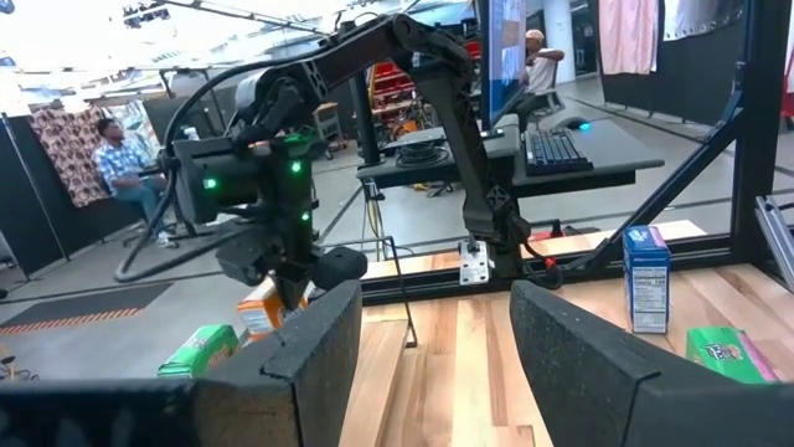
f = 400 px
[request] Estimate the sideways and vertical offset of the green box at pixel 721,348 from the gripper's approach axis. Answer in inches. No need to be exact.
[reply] right: 10 / down: 6
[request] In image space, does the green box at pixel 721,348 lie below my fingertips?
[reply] yes
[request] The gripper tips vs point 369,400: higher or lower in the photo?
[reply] higher
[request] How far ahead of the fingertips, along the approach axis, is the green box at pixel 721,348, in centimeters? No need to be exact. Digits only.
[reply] 17
